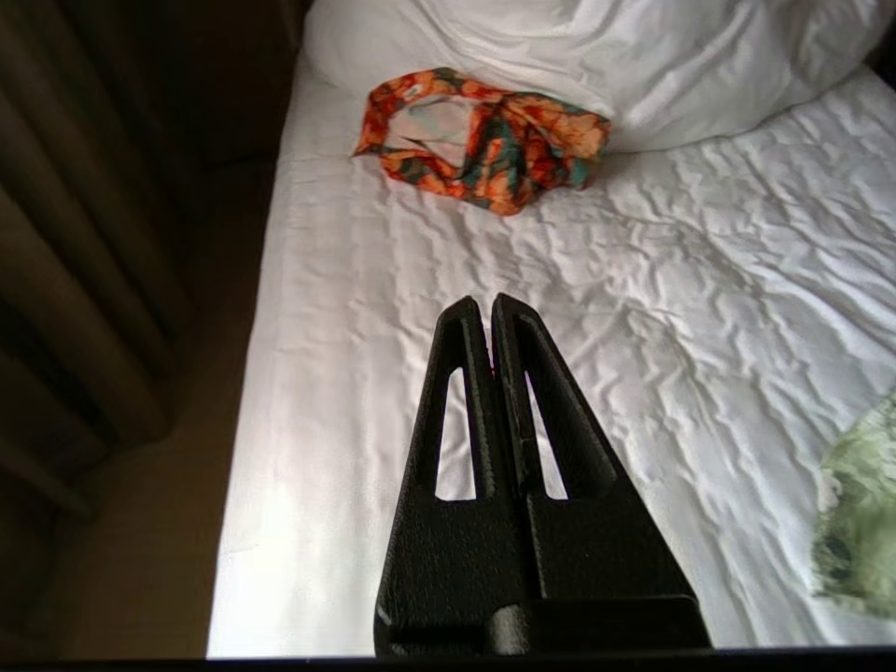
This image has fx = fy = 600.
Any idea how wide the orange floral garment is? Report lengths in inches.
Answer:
7.8 inches or so.
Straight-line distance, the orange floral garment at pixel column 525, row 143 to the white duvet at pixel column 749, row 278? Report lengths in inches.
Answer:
Around 15.6 inches.
